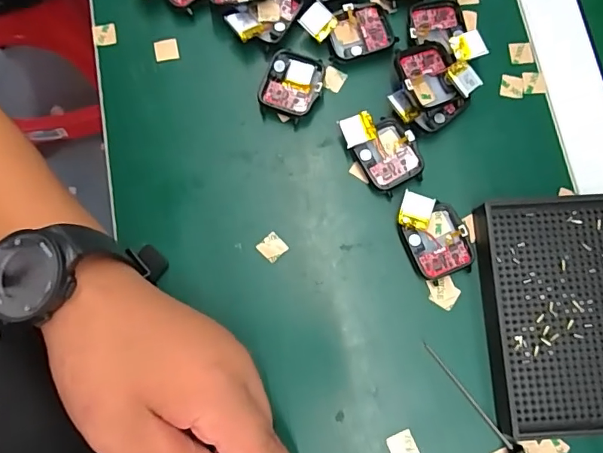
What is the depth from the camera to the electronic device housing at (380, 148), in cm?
31.0
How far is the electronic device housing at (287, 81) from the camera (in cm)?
32.1
